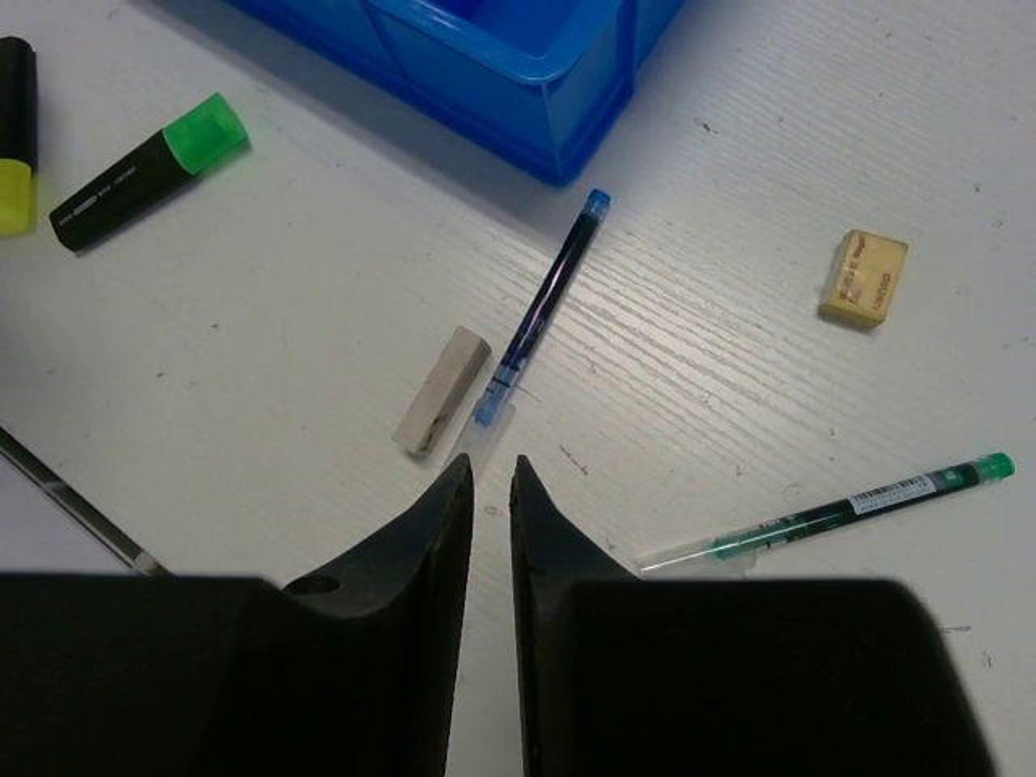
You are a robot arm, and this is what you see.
How wide is the beige eraser at x=458, y=365 from the gripper's point of view? Reply in plain English.
0.017 m

Compute the norm of the vector from the beige eraser at x=458, y=365 to the blue tray at x=530, y=76. Reply in plain English.
That's roughly 0.108 m.

Identify the larger of the green-capped highlighter at x=206, y=133 and the beige eraser at x=458, y=365. Reply in plain English.
That would be the green-capped highlighter.

Is it the beige eraser at x=458, y=365 or the blue tray at x=530, y=76 that's closer to the camera? Reply in plain English.
That would be the blue tray.

